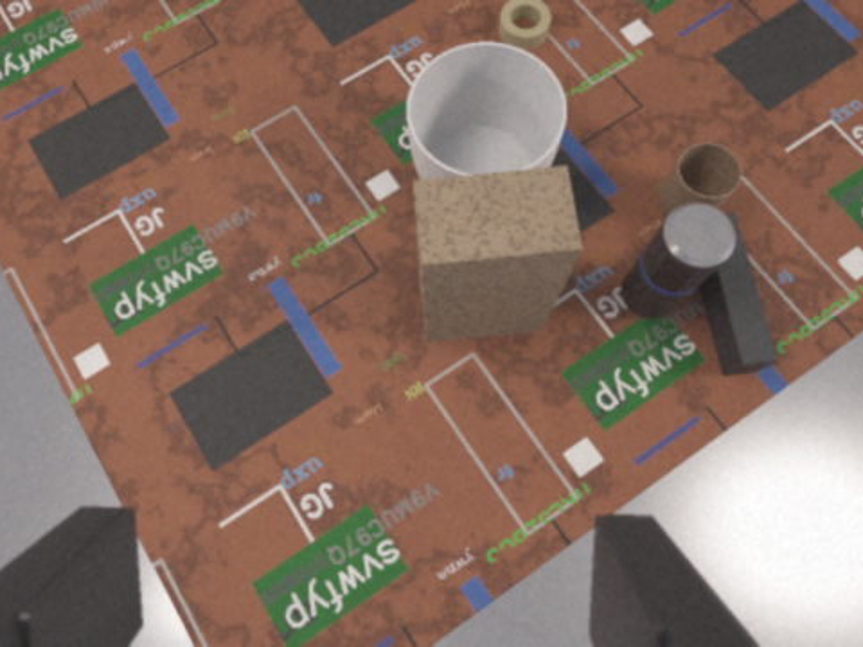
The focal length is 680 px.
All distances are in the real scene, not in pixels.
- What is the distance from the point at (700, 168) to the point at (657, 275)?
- Approximately 16 cm
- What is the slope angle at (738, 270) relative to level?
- Approximately 0 deg
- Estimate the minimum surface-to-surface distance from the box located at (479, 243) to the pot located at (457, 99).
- Approximately 4 cm
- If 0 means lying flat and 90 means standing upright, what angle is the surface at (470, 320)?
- Approximately 90 deg
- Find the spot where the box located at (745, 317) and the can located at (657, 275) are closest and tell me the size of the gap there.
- Approximately 2 cm
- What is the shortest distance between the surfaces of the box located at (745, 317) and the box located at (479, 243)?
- Approximately 15 cm
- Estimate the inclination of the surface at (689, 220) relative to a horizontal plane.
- Approximately 0 deg
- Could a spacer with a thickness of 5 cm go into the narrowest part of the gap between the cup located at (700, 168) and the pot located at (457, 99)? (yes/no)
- Yes
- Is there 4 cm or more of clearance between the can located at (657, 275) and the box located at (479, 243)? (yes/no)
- Yes
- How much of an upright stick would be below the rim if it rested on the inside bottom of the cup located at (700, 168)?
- Approximately 6 cm
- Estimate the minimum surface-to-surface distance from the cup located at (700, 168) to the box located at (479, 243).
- Approximately 14 cm
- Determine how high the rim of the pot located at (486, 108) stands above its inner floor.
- Approximately 10 cm
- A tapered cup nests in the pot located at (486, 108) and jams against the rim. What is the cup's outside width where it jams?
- Approximately 13 cm
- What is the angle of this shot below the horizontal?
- Approximately 72 deg
